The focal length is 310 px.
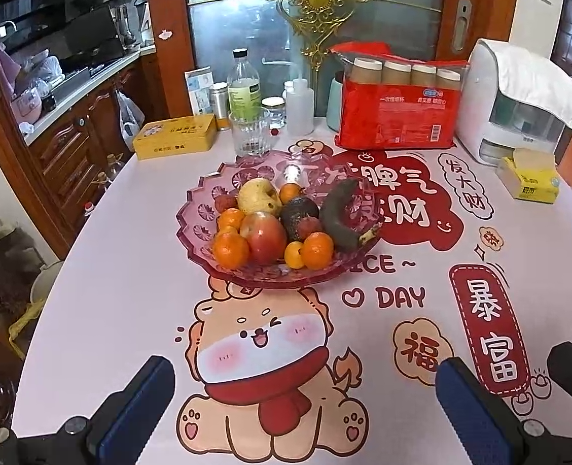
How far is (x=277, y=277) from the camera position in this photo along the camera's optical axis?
38.0 centimetres

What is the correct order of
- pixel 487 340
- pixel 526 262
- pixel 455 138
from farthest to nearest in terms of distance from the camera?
pixel 455 138 > pixel 526 262 > pixel 487 340

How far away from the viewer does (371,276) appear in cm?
41.0

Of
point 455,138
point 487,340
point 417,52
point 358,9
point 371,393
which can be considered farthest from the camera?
point 455,138

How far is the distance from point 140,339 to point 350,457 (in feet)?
0.945

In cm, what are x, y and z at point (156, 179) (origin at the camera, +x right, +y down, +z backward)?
(-26.4, -11.4, -59.8)

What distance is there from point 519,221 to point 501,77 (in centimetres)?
28.8

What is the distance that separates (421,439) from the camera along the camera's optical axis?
255mm

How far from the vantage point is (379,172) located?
0.583 metres

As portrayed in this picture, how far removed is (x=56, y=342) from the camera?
34.7 centimetres

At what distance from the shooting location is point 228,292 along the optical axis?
1.314ft

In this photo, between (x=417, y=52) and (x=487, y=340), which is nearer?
(x=487, y=340)

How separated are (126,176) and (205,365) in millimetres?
479

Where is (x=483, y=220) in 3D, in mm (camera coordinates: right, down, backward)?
(356, -32, -488)

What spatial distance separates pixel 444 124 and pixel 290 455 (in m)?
0.686

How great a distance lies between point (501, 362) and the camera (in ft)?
1.002

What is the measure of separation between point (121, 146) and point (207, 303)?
5.653 feet

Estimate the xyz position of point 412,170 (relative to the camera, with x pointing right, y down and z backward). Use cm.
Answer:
(25.3, -13.1, -59.1)

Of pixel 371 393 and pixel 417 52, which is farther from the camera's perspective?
pixel 417 52

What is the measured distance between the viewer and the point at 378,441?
0.853ft

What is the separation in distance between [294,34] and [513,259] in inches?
26.65

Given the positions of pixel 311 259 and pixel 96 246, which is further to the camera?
pixel 96 246

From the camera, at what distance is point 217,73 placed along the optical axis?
71.7 centimetres
